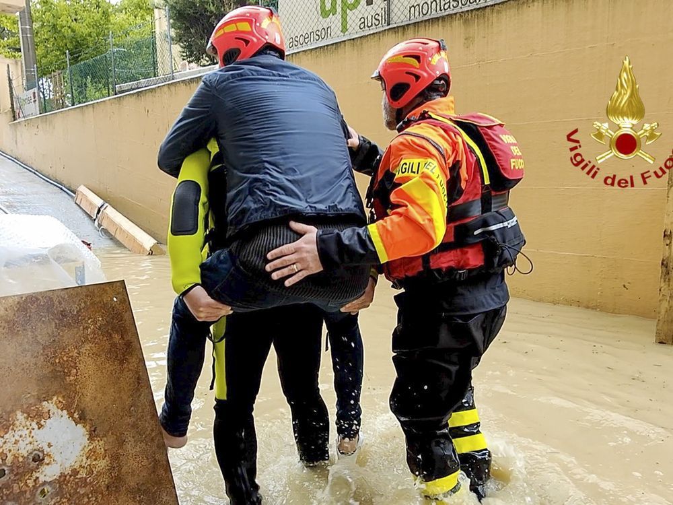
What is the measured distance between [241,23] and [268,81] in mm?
290

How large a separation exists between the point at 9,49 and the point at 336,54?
2398cm

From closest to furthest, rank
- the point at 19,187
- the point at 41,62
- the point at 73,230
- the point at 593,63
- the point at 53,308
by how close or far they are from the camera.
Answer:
the point at 53,308 < the point at 593,63 < the point at 73,230 < the point at 19,187 < the point at 41,62

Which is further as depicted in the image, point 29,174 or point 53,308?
point 29,174

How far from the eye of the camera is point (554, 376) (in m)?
3.80

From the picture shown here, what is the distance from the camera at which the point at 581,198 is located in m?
4.93

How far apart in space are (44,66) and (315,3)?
17.5 metres

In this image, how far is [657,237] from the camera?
15.0 feet

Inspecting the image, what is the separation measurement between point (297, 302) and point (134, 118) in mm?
9653

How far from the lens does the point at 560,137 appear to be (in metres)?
4.99

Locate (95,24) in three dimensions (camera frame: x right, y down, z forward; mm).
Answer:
(-8893, -8420, 21578)

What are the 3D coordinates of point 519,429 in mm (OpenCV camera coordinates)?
(979, 946, 3115)

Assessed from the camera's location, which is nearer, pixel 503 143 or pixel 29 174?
pixel 503 143

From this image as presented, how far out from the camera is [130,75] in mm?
12039

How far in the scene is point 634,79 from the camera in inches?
180

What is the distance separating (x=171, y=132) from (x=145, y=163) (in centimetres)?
884

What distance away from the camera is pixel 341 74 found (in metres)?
6.92

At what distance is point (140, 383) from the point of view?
181cm

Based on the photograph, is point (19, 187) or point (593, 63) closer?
point (593, 63)

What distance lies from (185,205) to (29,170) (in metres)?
14.9

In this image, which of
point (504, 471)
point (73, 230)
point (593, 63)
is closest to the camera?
point (504, 471)

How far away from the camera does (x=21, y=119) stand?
15.6 metres

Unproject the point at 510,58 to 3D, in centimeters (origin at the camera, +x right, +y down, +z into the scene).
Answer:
(157, -176, 528)
